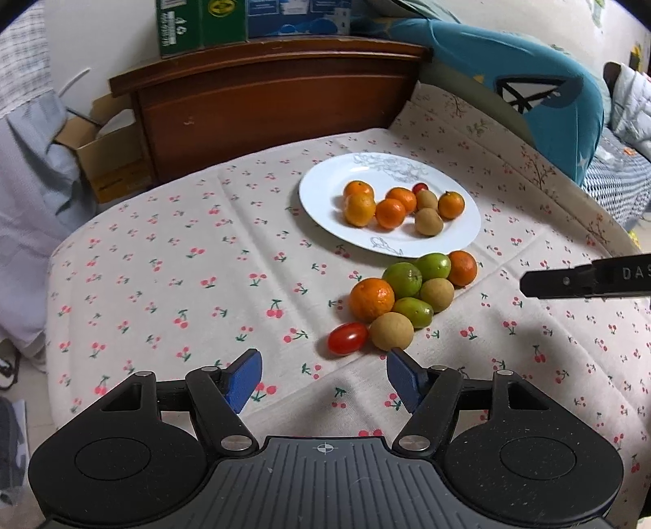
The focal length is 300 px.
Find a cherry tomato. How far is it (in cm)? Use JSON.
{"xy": [348, 339], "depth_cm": 20.0}
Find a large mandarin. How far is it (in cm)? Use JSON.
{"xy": [371, 298], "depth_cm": 21.2}
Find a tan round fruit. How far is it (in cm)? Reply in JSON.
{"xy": [392, 331], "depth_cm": 19.6}
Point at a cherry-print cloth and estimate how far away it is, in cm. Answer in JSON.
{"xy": [171, 285], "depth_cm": 24.3}
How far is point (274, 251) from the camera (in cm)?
27.2
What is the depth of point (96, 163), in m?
0.395
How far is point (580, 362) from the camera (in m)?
0.191
